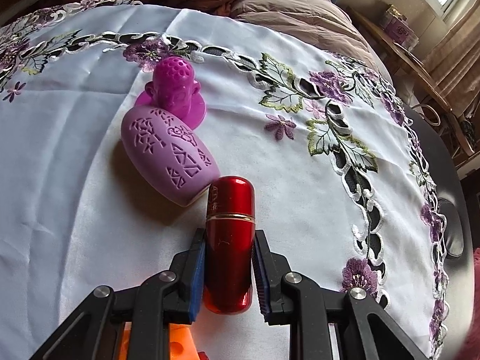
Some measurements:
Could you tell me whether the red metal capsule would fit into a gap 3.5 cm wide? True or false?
True
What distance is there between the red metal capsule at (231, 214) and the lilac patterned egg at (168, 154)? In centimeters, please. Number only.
4.7
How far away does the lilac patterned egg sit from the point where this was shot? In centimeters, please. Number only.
11.4
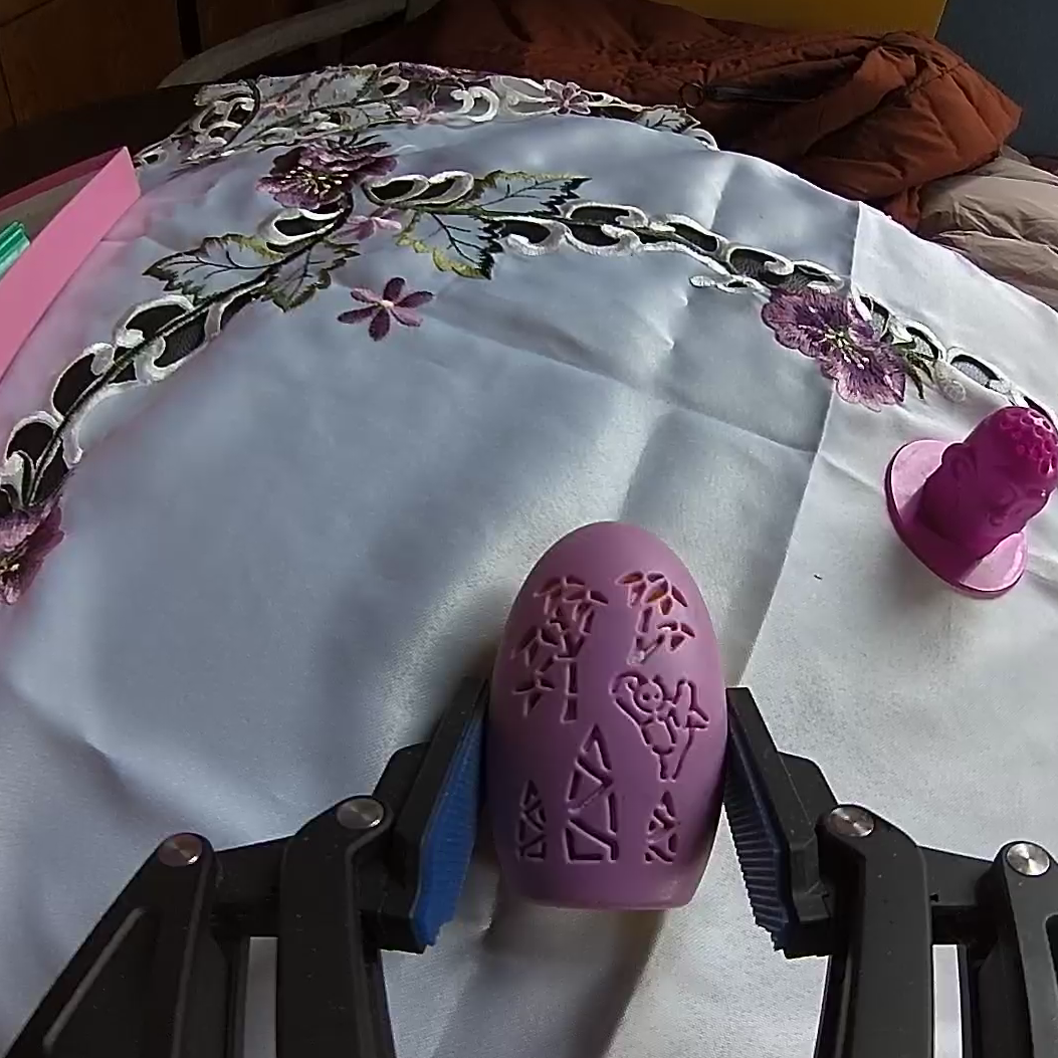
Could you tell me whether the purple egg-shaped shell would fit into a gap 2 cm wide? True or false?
False
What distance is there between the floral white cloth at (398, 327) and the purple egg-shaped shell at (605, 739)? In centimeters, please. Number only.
13.5
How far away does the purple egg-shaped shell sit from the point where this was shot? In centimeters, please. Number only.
9.6
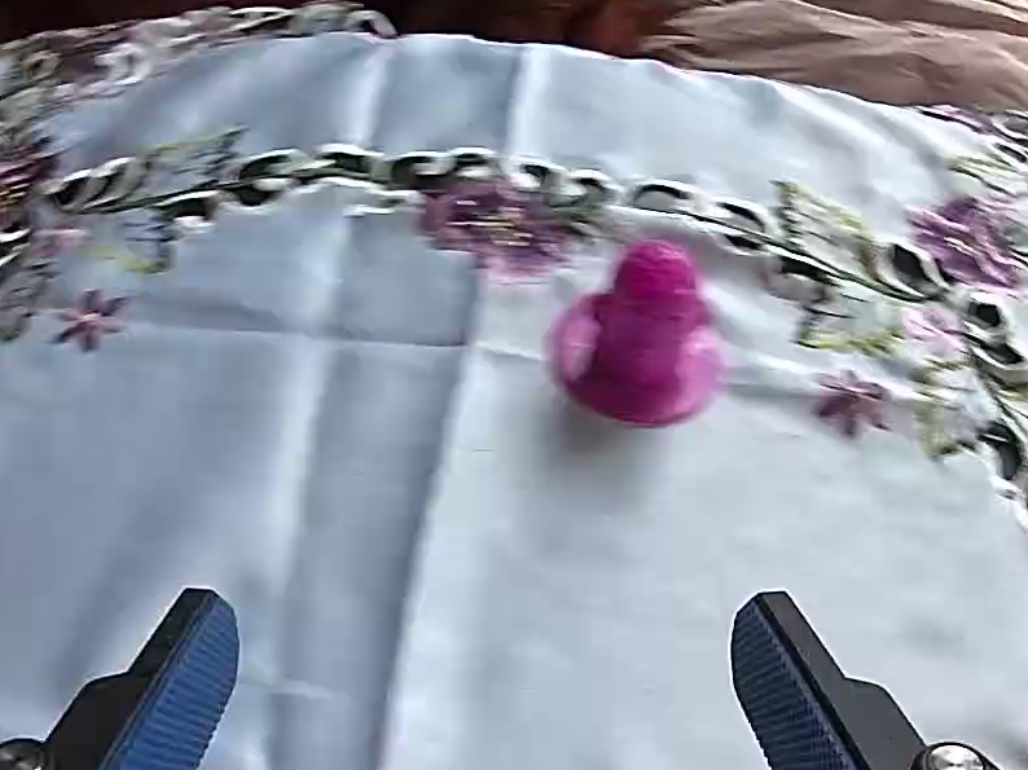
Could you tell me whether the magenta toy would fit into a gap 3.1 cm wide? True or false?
False
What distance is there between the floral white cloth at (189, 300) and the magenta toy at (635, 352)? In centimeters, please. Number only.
15.4
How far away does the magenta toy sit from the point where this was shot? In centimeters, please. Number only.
23.9
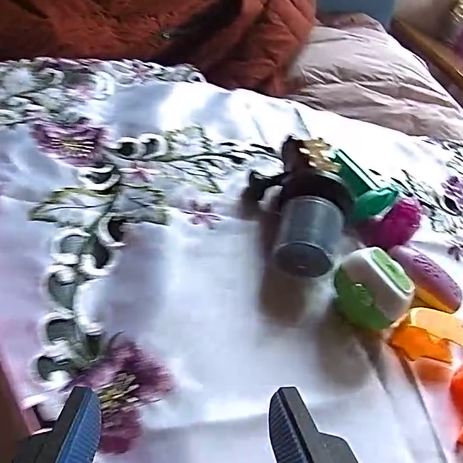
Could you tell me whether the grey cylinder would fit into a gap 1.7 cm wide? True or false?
False
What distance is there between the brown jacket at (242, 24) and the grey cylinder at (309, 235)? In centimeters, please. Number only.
49.5
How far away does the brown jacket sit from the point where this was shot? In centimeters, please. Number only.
59.0
